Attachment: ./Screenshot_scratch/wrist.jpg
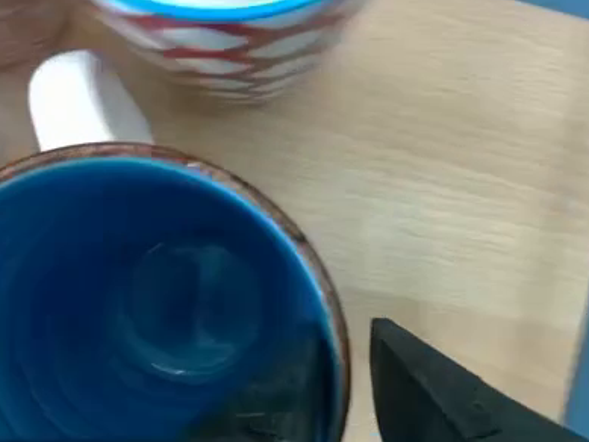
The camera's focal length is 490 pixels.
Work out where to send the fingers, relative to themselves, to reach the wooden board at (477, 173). Move the gripper 60 millimetres to the right, 19 millimetres up and 99 millimetres forward.
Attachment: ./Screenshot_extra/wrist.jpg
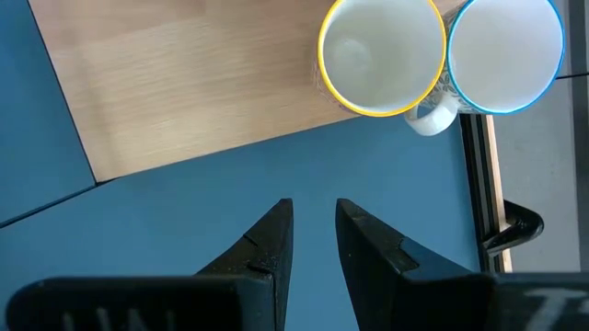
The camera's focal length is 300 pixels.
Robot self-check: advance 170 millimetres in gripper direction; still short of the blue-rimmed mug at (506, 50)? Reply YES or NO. NO
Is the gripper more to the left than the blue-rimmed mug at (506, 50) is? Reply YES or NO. YES
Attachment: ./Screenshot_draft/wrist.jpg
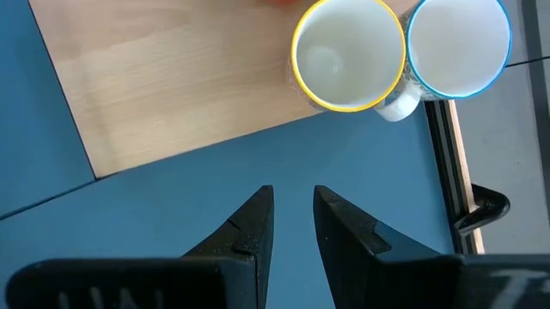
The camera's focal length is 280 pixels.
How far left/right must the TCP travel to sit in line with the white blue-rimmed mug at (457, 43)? My estimate is 134 millimetres to the right.
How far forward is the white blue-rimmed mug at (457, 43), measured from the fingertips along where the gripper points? About 139 millimetres, forward only.
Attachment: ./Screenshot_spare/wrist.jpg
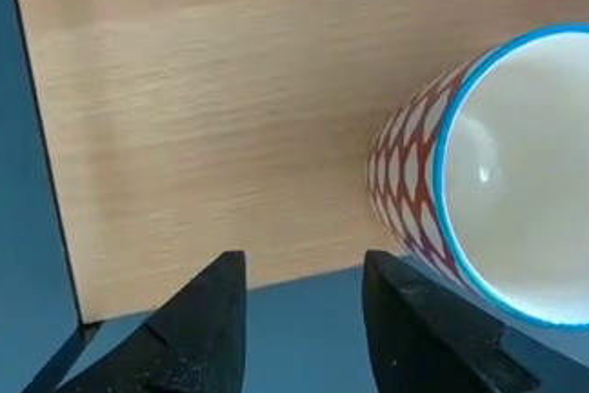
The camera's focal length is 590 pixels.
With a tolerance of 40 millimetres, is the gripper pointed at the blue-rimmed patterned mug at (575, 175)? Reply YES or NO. NO
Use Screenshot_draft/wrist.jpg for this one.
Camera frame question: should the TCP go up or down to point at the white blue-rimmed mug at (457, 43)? In the picture, up.
